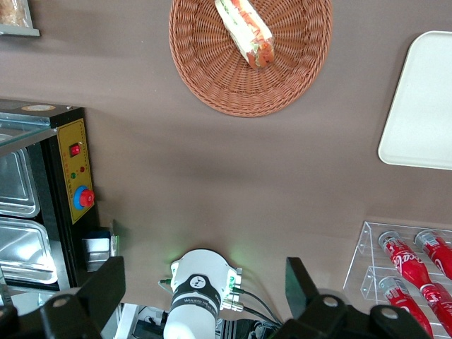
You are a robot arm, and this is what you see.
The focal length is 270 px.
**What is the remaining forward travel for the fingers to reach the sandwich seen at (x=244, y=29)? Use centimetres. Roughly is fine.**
Roughly 32cm.

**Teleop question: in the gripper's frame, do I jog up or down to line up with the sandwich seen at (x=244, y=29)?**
Go up.

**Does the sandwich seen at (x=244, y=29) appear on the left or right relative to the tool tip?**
Confirmed: right.

